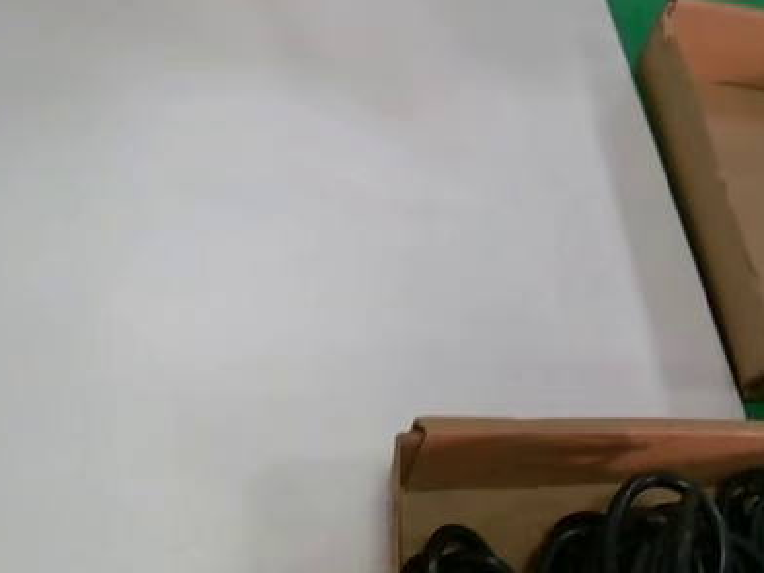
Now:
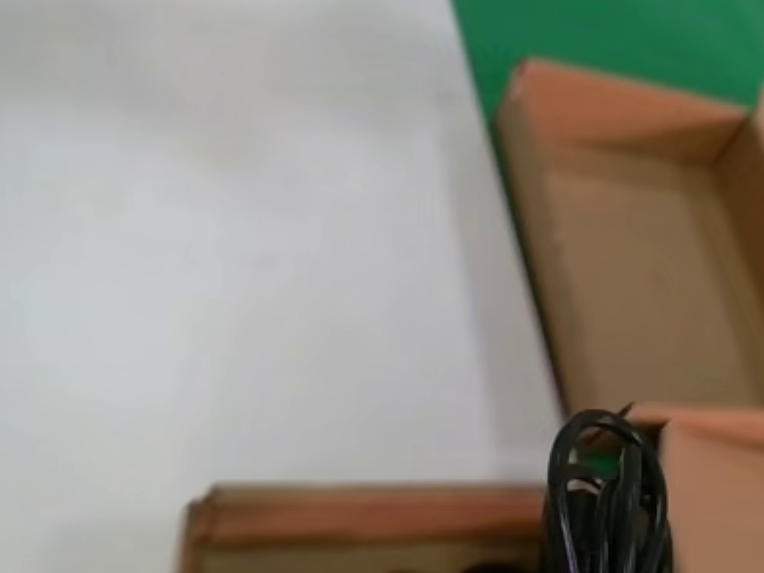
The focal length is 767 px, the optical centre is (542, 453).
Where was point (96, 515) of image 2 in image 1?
[298, 452]
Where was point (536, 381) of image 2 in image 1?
[699, 324]
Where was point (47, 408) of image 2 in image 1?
[248, 351]
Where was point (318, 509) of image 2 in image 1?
[514, 443]
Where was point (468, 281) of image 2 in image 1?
[626, 225]
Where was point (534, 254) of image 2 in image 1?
[691, 196]
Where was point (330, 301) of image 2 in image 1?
[496, 246]
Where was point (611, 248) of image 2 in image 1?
[762, 190]
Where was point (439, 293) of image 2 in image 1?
[598, 237]
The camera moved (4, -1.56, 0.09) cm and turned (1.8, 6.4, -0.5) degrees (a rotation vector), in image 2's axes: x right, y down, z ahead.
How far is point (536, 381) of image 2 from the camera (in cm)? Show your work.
In image 1: (699, 324)
Lens distortion: small
Without the rotation = (699, 324) rotated by (-1.8, -6.4, 0.5) degrees = (612, 352)
Shift in x = 612 - 536 = 76 px
Pixels from centre = 612 - 542 = 70 px
Depth = (focal length × move right - pixels from centre × move ahead) / shift = (767 × 4 - 70 × 0.09) / 76 = (3068 - 6.3) / 76 = 3061.7 / 76 = 40.3 cm
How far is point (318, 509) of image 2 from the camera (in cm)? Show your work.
In image 1: (514, 443)
Lens distortion: small
Without the rotation = (514, 443) rotated by (-1.8, -6.4, 0.5) degrees = (427, 467)
Shift in x = 427 - 318 = 109 px
Pixels from centre = 427 - 542 = -115 px
Depth = (focal length × move right - pixels from centre × move ahead) / shift = (767 × 4 - (-115) × 0.09) / 109 = (3068 - (-10.35)) / 109 = 3078.35 / 109 = 28.2 cm
